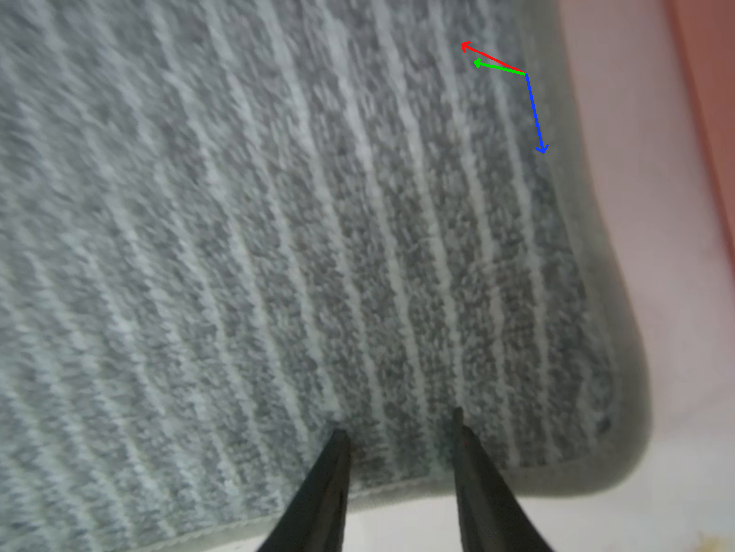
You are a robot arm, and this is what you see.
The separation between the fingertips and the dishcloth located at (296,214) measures 72 mm.
